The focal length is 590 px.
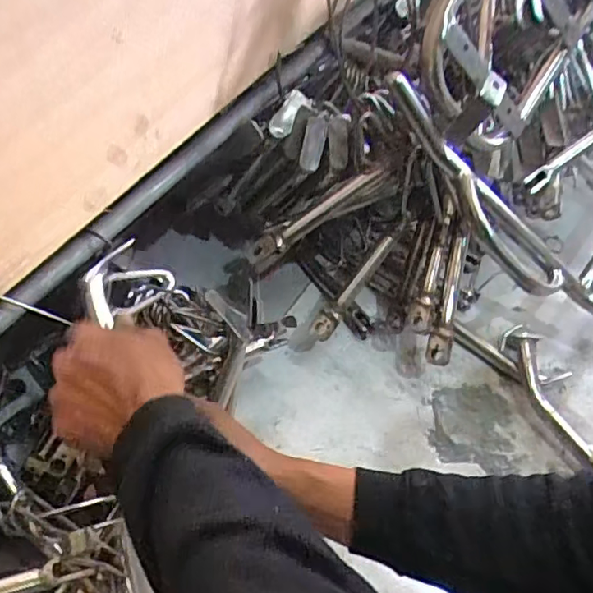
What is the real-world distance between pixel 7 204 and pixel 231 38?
30.5 cm

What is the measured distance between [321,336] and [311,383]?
7.3 cm

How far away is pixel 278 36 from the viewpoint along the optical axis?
67.5cm

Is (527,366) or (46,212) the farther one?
(527,366)

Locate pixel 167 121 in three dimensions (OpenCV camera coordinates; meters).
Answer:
(-0.146, -0.199, 0.674)

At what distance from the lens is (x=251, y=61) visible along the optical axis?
71.4cm

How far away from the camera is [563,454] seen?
0.740 m

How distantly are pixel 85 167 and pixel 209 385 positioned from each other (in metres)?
0.268

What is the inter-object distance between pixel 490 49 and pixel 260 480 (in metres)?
0.718

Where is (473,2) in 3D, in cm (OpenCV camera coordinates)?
(23.5, -39.0, 78.9)

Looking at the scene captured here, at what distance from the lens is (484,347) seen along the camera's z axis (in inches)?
32.27

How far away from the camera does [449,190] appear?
74.9cm

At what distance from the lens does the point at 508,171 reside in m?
0.816

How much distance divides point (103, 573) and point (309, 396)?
1.062 ft

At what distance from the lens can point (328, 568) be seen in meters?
0.298

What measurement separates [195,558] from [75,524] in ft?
1.062

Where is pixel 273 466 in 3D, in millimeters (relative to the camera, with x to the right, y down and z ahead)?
(-17, 126, 443)

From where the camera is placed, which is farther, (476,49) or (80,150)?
(476,49)

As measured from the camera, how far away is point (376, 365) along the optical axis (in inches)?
31.57

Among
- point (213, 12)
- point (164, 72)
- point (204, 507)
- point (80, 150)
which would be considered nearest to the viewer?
point (204, 507)

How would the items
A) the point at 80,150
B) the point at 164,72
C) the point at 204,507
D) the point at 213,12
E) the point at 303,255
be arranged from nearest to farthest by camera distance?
the point at 204,507, the point at 80,150, the point at 213,12, the point at 164,72, the point at 303,255

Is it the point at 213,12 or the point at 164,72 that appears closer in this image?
the point at 213,12

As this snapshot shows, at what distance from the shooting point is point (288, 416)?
29.84 inches
